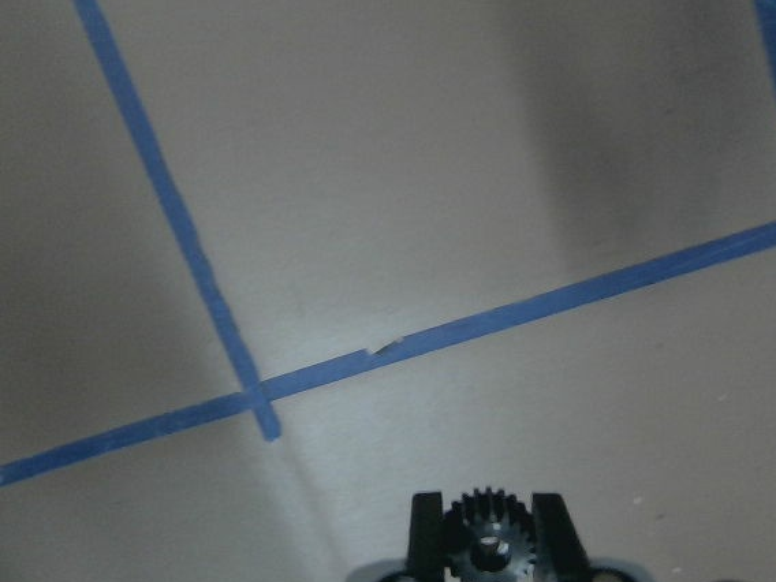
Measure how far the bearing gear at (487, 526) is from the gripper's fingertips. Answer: 17 mm
